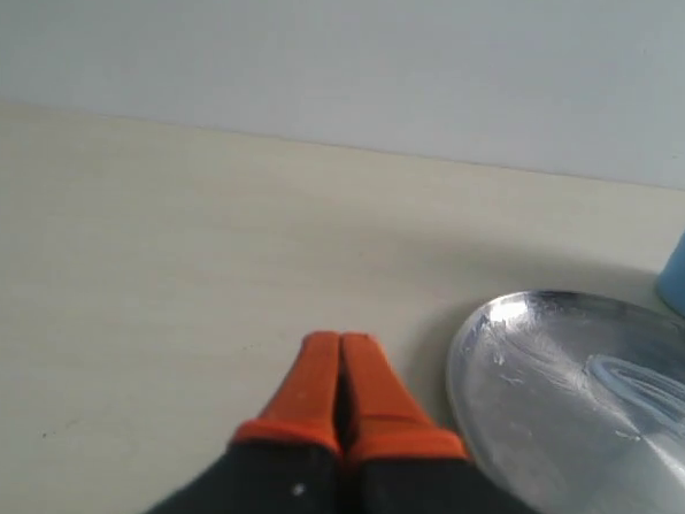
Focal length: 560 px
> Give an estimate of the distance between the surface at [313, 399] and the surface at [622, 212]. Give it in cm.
63 cm
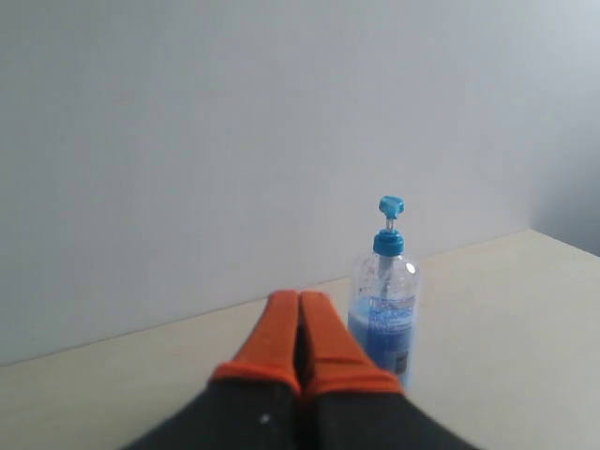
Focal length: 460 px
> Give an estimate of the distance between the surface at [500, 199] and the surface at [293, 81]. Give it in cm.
59 cm
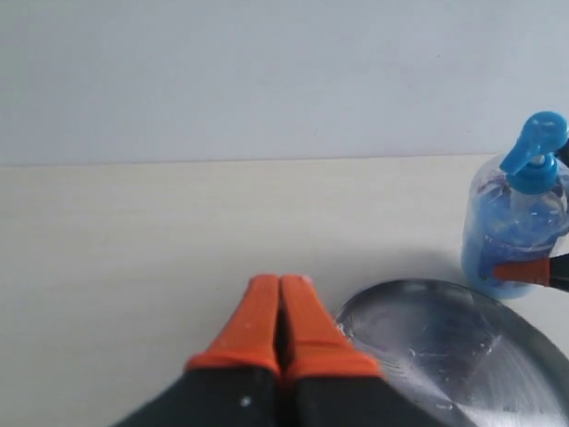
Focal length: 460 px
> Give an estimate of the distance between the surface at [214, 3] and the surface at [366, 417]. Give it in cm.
53 cm
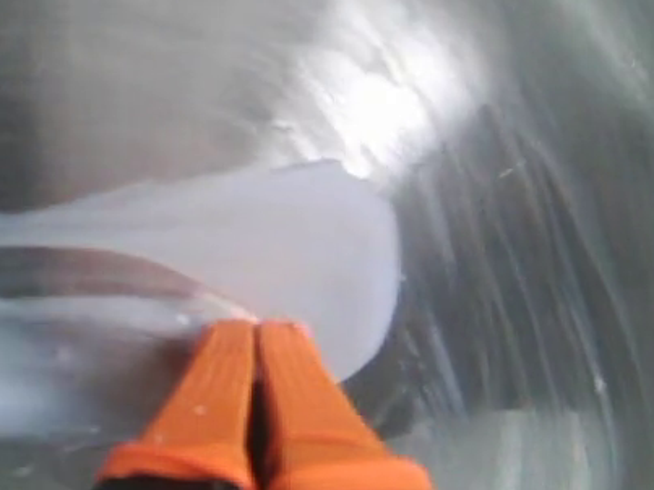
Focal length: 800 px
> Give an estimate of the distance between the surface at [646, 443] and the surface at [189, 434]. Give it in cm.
11 cm
